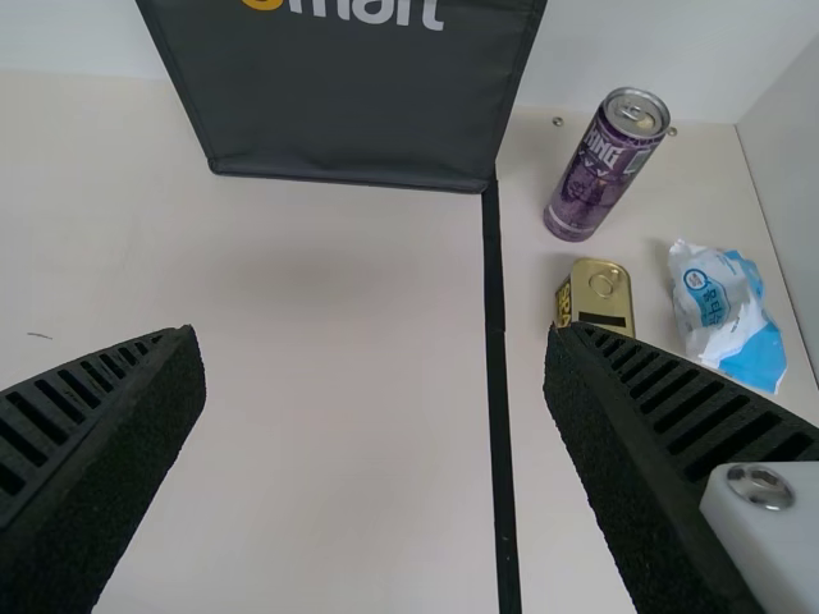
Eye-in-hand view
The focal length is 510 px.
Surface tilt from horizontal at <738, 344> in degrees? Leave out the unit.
54
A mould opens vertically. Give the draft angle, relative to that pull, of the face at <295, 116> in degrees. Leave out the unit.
0
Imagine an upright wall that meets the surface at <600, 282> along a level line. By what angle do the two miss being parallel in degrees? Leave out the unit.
87
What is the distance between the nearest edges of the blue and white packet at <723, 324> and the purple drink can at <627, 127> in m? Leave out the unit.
0.071
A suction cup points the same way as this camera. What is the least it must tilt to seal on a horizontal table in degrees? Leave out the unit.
25
